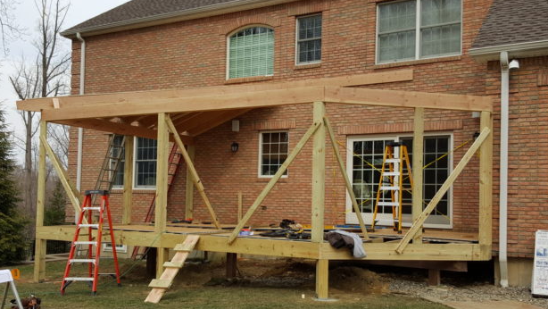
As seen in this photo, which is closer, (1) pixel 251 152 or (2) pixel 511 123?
(2) pixel 511 123

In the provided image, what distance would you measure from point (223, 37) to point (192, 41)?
1006mm

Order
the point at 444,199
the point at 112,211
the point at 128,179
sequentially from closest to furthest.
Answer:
the point at 444,199 → the point at 128,179 → the point at 112,211

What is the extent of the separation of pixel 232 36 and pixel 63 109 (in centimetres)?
531

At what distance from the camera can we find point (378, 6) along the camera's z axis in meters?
13.2

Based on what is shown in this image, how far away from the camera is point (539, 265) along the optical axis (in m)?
9.56

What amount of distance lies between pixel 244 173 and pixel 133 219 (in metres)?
3.75

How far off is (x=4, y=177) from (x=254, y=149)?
23.8ft

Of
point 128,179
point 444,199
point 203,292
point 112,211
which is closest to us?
point 203,292

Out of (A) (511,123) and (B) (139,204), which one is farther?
(B) (139,204)

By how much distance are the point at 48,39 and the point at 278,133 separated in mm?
21535

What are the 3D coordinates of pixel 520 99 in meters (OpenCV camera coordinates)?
(4.28, -0.95, 10.36)

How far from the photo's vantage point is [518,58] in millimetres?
10425

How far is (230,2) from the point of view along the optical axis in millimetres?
14813

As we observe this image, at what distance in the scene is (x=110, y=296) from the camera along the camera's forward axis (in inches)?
383

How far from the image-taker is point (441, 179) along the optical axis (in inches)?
469

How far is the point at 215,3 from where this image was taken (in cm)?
1531

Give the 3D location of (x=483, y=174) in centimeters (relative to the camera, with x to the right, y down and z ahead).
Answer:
(352, 34, 1004)

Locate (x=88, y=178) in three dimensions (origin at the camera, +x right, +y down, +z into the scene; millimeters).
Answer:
(-5268, 674, 17266)

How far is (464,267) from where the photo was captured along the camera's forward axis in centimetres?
1003

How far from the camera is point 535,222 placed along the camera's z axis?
10075mm

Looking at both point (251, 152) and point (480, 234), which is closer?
point (480, 234)

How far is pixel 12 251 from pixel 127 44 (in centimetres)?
641
